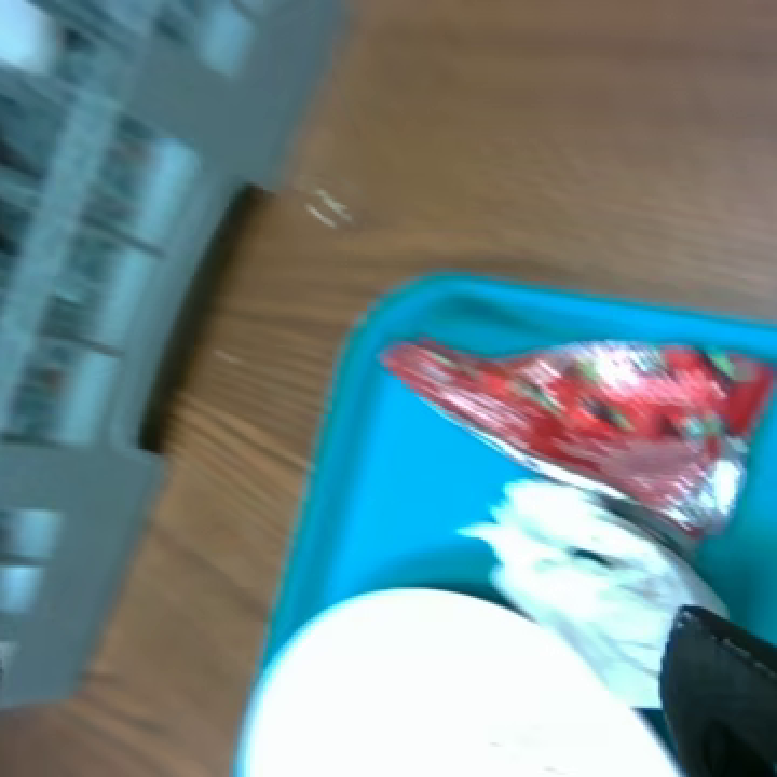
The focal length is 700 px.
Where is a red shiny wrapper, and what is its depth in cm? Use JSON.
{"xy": [622, 417], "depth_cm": 23.5}
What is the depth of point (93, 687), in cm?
39.6
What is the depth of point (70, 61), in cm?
45.4
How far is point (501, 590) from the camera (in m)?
0.249
